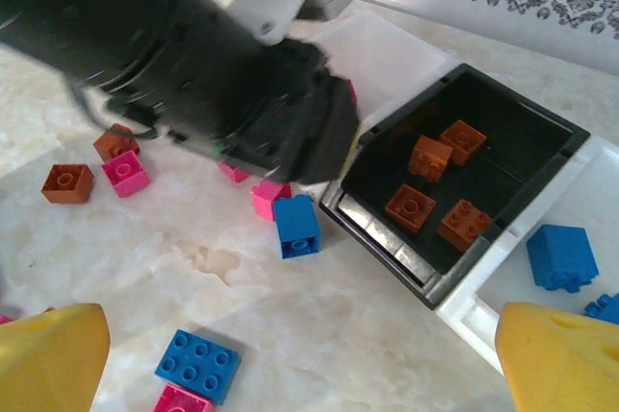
Q: If the picture stays fixed, which way must the frame move to put the orange-brown lego at (x=463, y=222) in the centre, left or right?
A: Right
Q: If the arm jogs its gripper a bit to the left in the camera image, does that move it away from or toward the pink lego at (x=127, y=175)?
A: Toward
Q: In a left-right flipped copy of this picture, which side would the orange-brown lego at (x=463, y=222) be on relative to the blue brick at (x=194, y=363), right or left?
A: Left
Q: Approaching the blue brick at (x=194, y=363) to sweep it over to the blue lego at (x=558, y=248): come at it from the left or right, in camera terms?
A: Left
Q: On the horizontal interval spanning the centers of the blue lego at (x=558, y=248) and the pink lego at (x=127, y=175), which end, right or left, is the blue lego at (x=558, y=248) at?
A: Right
